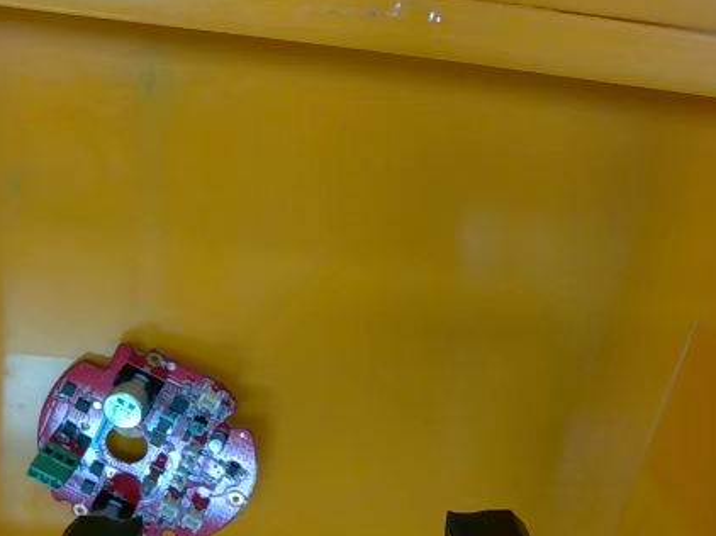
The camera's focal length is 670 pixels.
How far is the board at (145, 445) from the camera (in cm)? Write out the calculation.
Real span ≈ 9.2 cm
Edge pixels: (44, 403), (254, 491)
Span in pixels = √((254 − 44)² + (491 − 403)²) = 228 px
Depth = focal length × real span / span in pixels = 670 × 9.2 / 228 = 27.0 cm
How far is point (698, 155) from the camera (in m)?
0.242
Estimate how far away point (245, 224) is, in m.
0.245
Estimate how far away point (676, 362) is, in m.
0.275
